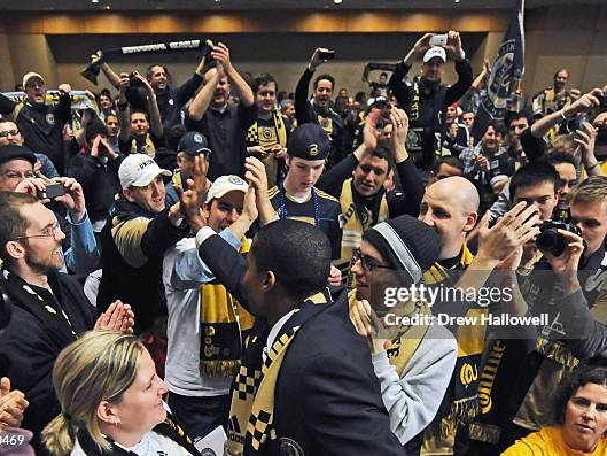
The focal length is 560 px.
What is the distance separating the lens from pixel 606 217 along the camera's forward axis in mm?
2294

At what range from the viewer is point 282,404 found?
141 cm

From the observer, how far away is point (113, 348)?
155 cm

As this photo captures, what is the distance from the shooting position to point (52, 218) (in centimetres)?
208

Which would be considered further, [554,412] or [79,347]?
[554,412]

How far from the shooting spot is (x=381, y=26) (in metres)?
15.1

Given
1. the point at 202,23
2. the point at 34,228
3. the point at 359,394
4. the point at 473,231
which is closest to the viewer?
the point at 359,394

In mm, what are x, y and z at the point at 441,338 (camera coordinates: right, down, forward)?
(428, 342, 1728)

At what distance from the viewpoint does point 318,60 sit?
176 inches

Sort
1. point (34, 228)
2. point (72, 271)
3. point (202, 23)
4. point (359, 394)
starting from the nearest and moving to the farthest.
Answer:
1. point (359, 394)
2. point (34, 228)
3. point (72, 271)
4. point (202, 23)

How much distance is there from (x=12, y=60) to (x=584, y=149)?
15.5 metres

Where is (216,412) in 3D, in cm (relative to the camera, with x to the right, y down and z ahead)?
(-40, 84, 254)

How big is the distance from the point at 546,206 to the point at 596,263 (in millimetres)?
418

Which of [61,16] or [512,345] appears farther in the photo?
[61,16]

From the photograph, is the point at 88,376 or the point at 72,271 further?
the point at 72,271

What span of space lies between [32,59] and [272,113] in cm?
1229

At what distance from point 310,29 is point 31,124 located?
10.6 m

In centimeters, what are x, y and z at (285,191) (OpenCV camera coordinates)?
(-11, -22, 331)

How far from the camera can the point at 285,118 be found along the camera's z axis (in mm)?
5740

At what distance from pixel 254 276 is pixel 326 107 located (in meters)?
5.59

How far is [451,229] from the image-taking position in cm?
217

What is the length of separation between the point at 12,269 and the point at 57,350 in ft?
1.19

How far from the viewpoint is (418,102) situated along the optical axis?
5.23 meters
